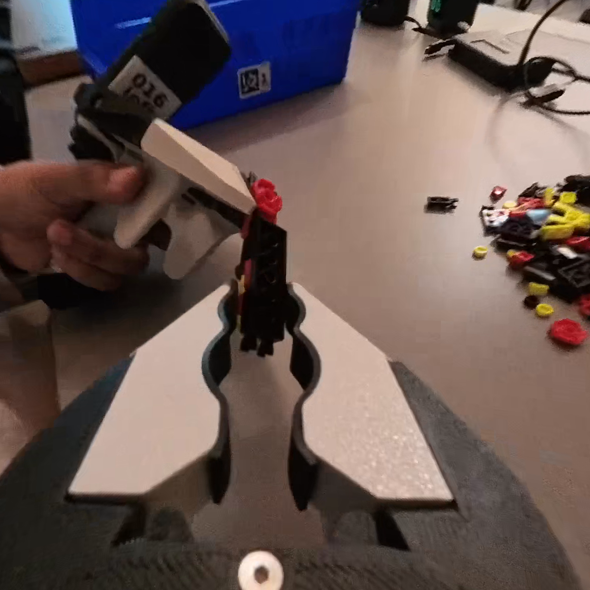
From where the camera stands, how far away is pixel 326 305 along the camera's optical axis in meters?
0.240

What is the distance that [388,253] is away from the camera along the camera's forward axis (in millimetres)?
272

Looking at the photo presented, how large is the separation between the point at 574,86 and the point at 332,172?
0.310 metres

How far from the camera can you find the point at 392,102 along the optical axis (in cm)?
44.8

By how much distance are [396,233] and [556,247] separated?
0.098 metres

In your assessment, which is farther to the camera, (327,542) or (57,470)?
(327,542)

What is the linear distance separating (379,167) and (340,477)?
0.328 metres

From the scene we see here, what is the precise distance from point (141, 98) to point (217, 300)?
0.198m

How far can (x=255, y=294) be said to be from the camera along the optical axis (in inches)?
5.33

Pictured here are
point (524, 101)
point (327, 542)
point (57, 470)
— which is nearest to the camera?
point (57, 470)

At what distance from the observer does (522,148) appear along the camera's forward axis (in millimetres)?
364

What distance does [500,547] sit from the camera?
5.7cm

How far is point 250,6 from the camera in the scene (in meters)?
0.376

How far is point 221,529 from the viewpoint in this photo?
5.98 inches

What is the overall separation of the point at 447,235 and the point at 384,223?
0.045 meters

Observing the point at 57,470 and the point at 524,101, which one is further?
the point at 524,101

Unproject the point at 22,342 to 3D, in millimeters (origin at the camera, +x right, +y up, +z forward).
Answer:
(-193, -34, 245)

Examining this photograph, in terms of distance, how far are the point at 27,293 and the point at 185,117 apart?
255 millimetres

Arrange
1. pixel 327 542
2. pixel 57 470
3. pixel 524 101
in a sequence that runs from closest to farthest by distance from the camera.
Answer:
pixel 57 470 < pixel 327 542 < pixel 524 101

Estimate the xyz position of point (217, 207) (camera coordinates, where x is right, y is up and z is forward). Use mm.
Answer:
(-42, 45, 195)

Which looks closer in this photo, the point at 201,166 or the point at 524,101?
the point at 201,166

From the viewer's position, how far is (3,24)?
965mm

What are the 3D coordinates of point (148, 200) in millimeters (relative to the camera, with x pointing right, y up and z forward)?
(-69, 43, 171)
